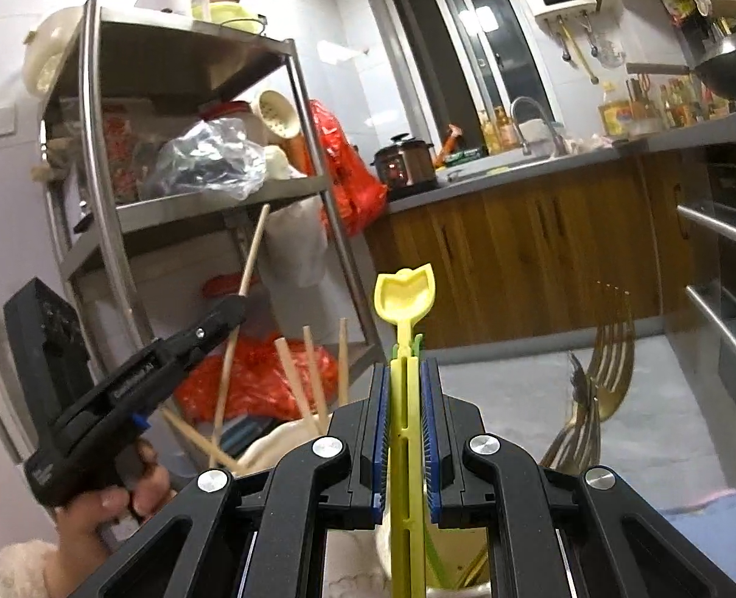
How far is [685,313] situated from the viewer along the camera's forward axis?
0.849 m

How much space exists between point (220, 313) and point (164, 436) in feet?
1.782

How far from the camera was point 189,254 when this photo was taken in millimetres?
917

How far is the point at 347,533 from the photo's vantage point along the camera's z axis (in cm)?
15.5

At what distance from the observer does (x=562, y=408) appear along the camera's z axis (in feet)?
3.597

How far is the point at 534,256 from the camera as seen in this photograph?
1357mm

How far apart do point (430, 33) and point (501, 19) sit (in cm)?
43.9

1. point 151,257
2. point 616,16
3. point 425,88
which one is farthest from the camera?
point 425,88

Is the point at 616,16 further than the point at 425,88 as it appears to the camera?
No

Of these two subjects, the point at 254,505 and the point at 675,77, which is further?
the point at 675,77

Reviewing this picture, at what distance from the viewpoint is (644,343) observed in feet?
3.938

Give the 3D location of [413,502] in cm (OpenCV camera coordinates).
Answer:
(1.2, 5.9, 9.7)

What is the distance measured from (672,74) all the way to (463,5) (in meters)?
1.623

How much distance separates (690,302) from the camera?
78.3cm

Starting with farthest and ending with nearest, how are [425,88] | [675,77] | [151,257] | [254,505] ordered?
1. [425,88]
2. [675,77]
3. [151,257]
4. [254,505]

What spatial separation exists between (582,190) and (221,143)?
3.995ft

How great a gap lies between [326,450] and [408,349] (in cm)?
5.6

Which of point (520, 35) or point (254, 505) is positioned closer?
point (254, 505)

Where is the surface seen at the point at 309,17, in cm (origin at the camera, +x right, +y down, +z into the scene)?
(-34.2, -142.2, 151.1)

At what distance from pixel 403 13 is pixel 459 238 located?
1577 mm

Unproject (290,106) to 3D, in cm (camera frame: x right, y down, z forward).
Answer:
(-30.2, -70.4, 124.4)

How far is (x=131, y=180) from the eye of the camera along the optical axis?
587 mm

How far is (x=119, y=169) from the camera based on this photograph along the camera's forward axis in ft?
1.839
